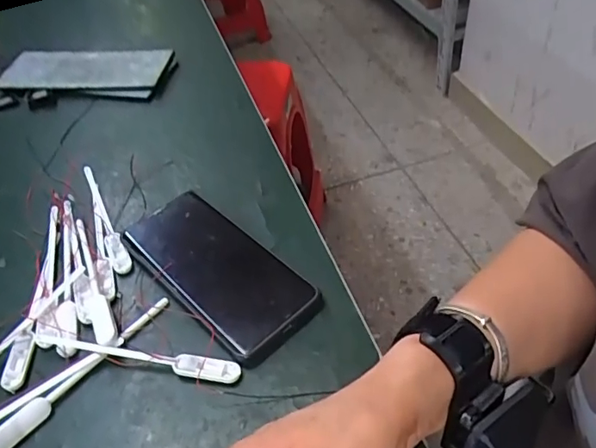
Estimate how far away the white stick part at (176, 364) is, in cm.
35.7
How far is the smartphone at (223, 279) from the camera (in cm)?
40.6
